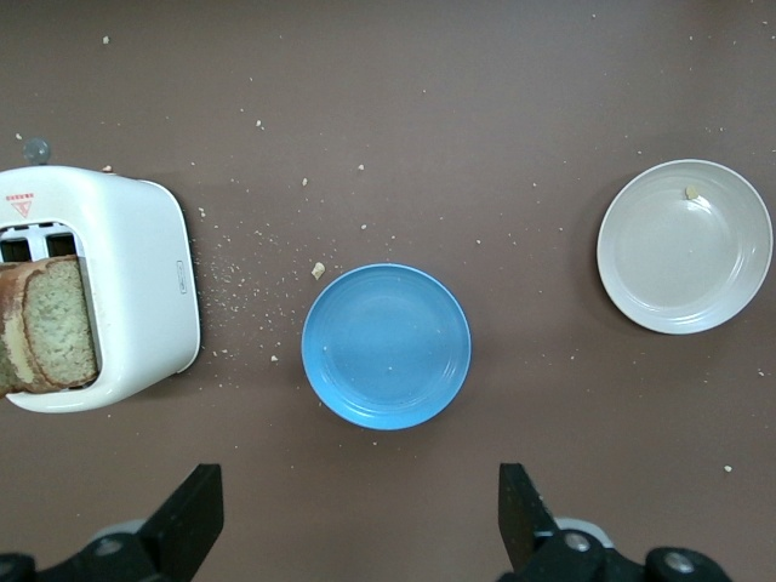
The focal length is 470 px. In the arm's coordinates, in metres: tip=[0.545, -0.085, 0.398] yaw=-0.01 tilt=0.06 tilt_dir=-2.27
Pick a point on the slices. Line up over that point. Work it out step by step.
Slices: at (49, 320)
Spot straight below the gripper: (396, 304)
Error right in the image ≈ -0.270 m
Error up in the image ≈ 0.022 m (as if seen from straight overhead; perspective puts the point's pixel below the landing spot)
Image right, in the arm's axes = (cos(yaw), sin(yaw)) = (cos(-0.01), sin(-0.01)) = (1.000, -0.010)
Image up, in the arm's axes = (-sin(yaw), cos(yaw)) = (0.010, 1.000)
Move = error right × image right + error up × image up = -0.270 × (1.000, -0.010) + 0.022 × (0.010, 1.000) = (-0.270, 0.025) m
Goal = tip + move = (0.545, -0.085) + (-0.270, 0.025) = (0.275, -0.060) m
Distance to move = √((-0.270)² + 0.025²) = 0.271 m
Lined up before moving (within 0.02 m)? 0.271 ≥ 0.02, so no
